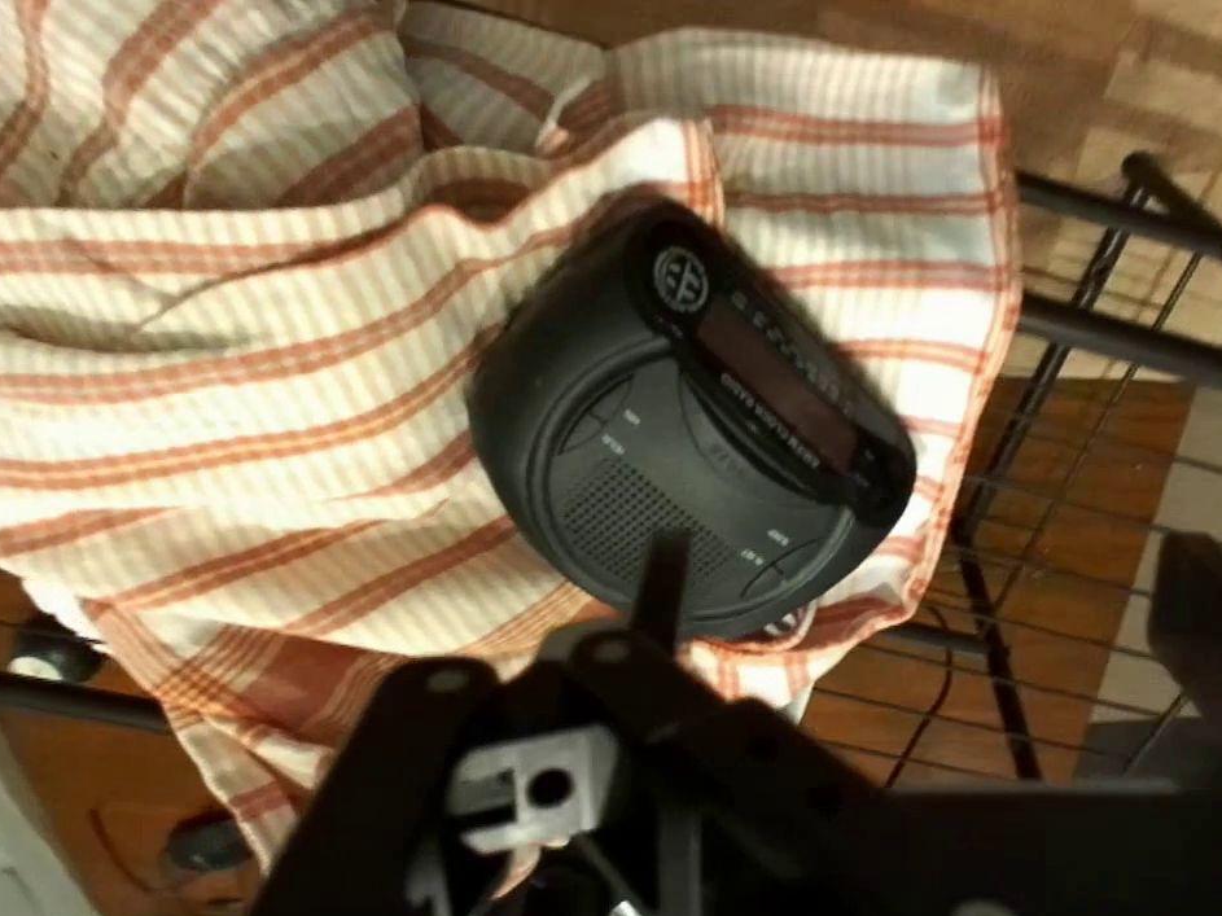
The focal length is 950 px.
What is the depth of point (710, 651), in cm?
34.6
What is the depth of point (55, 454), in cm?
26.4
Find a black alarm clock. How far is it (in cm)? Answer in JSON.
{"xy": [696, 428], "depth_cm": 28.0}
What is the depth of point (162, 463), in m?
0.27
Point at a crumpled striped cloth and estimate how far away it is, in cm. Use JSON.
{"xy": [230, 428], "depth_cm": 26.3}
